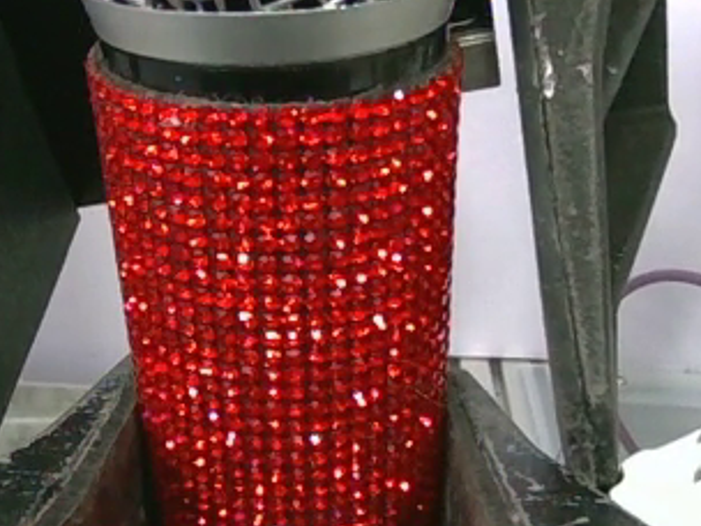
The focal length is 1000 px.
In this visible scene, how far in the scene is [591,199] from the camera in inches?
4.04

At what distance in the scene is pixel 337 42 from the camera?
0.286 feet

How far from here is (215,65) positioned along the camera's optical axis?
0.088 metres

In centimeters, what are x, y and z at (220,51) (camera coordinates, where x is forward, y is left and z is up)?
(8.7, 1.1, 1.8)

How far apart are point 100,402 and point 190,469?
0.058 ft

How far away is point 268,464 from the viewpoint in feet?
0.351

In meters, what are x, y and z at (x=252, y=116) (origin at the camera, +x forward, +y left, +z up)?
(0.089, 0.009, 0.013)

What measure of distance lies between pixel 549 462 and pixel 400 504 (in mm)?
20

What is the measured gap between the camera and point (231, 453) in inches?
4.21

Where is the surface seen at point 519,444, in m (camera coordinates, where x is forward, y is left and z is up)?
(0.110, -0.019, -0.020)

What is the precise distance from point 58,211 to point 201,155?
0.073 m

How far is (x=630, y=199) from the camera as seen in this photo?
0.143 metres

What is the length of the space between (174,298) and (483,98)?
512 millimetres

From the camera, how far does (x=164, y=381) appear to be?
0.353 feet

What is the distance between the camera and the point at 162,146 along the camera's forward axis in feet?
0.304

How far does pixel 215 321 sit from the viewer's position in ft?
0.328

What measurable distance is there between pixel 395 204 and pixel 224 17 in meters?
0.025

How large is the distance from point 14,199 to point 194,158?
2.43 inches
